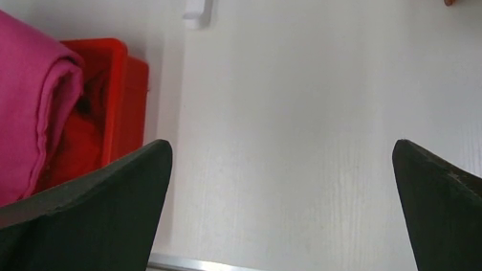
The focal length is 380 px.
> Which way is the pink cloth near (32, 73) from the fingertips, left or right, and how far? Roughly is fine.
left by 30 cm
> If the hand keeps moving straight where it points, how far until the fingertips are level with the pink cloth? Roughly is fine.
22 cm
